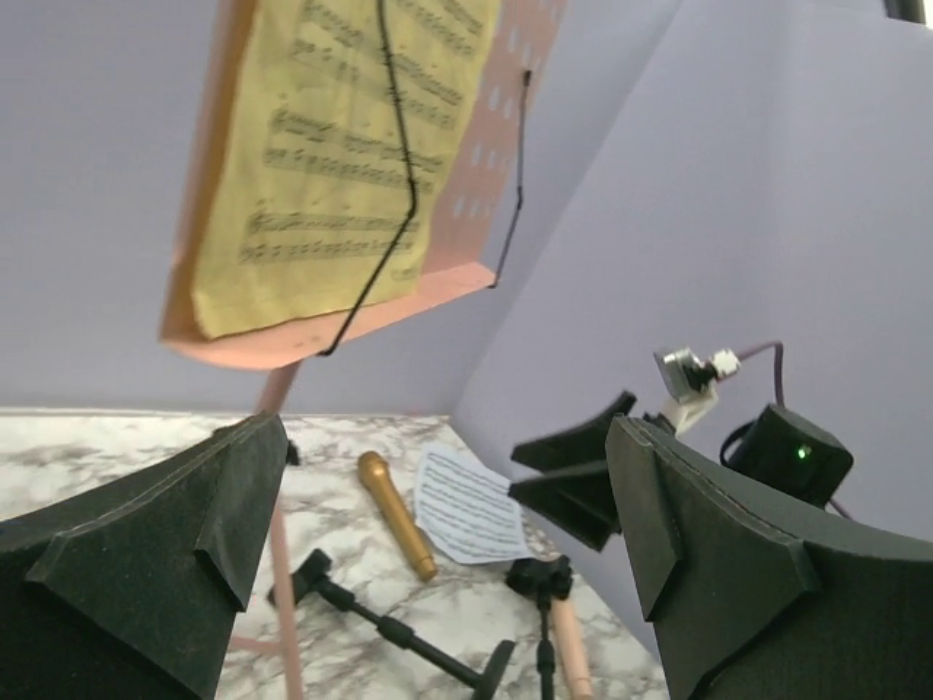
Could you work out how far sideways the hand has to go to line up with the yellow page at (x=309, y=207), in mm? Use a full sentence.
Lining my fingers up with the yellow page at (x=309, y=207) takes a sideways move of 68 mm to the left.
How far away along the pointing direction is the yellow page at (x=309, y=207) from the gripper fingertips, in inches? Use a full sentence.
For the fingertips to be even with the yellow page at (x=309, y=207), the arm must advance 5.6 in.
